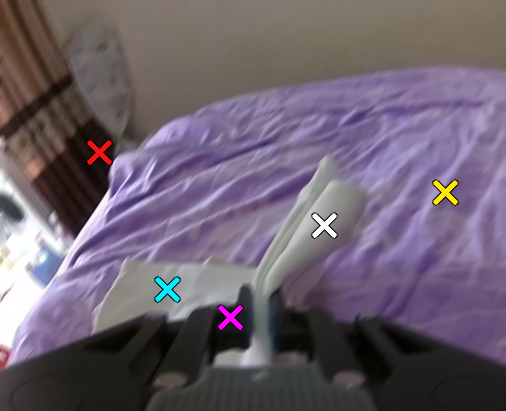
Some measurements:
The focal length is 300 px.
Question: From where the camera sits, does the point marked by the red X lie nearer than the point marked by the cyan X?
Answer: No

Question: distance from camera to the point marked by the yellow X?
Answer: 405 mm

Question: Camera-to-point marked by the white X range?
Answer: 147 mm

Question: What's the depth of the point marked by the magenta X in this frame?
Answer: 97 mm

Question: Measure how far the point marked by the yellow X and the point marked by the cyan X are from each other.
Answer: 449 mm

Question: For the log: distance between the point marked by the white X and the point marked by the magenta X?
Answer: 72 mm

